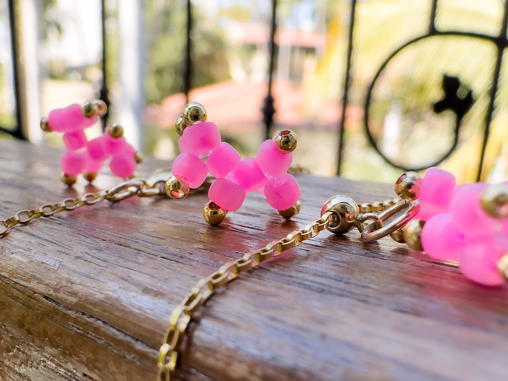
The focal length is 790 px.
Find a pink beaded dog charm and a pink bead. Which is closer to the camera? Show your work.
Pink beaded dog charm: at (232, 168), depth ≈ 7.9 cm
Pink bead: at (471, 211), depth ≈ 5.8 cm
Comparison: 5.8 < 7.9
Closer to the camera: pink bead
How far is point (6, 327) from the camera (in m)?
0.067
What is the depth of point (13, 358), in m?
0.067
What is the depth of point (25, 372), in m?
0.066
